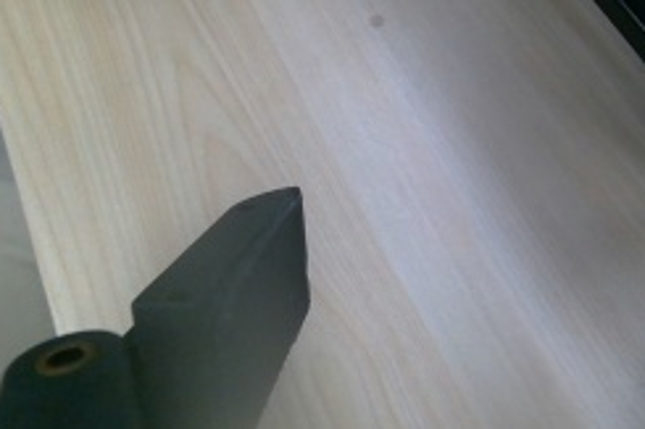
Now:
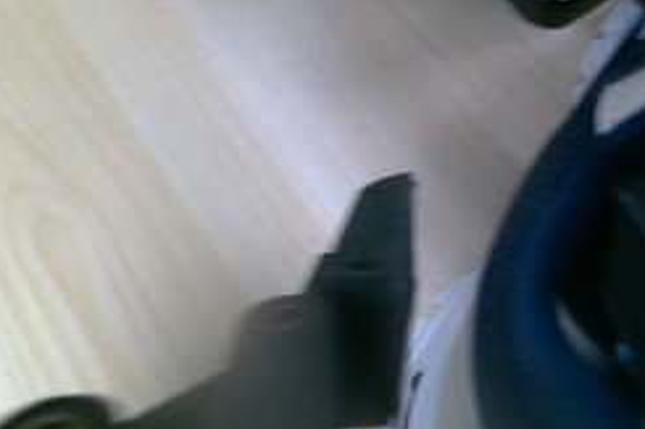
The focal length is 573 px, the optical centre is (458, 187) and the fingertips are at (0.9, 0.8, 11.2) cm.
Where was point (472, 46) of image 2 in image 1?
out of view
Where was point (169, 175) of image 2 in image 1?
[429, 326]
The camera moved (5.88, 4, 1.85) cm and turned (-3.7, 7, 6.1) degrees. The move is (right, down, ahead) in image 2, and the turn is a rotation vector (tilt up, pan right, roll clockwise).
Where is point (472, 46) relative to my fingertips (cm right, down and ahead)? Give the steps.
Match in image 1: out of view, so can't triangulate
Estimated depth: about 19.3 cm
Right of the camera = (x - centre x) * depth / focal length = (472 - 458) * 19.3 / 573 = 0.5 cm
Down from the camera = (y - centre y) * depth / focal length = (46 - 187) * 19.3 / 573 = -4.7 cm
From the fingertips = (right, down, depth) - fingertips = (0.5, -4.7, 19.3) - (0.9, 0.8, 11.2) = (-0.4, -5.5, 8.1) cm
If I closed now, would that point be between the fingertips? no
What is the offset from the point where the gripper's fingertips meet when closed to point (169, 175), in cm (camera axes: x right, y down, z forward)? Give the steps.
Match in image 1: (429, 326)
Lens distortion: small
Corrected for the turn = (429, 326) rotated by (3.7, -7, -6.1) degrees = (372, 295)
Parallax in x = 372 - 169 = 203 px
Pixels from centre = 372 - 458 = -86 px
Depth = (focal length * move right - pixels from centre * move ahead) / parallax = (573 * 5.88 - (-86) * 1.85) / 203 = (3369.24 - (-159.1)) / 203 = 3528.34 / 203 = 17.4 cm
Right of the camera = (x - centre x) * depth / focal length = (169 - 458) * 17.4 / 573 = -8.8 cm
Down from the camera = (y - centre y) * depth / focal length = (175 - 187) * 17.4 / 573 = -0.4 cm
From the fingertips = (right, down, depth) - fingertips = (-8.8, -0.4, 17.4) - (0.9, 0.8, 11.2) = (-9.7, -1.2, 6.2) cm
If I closed now, would that point be between the fingertips? no
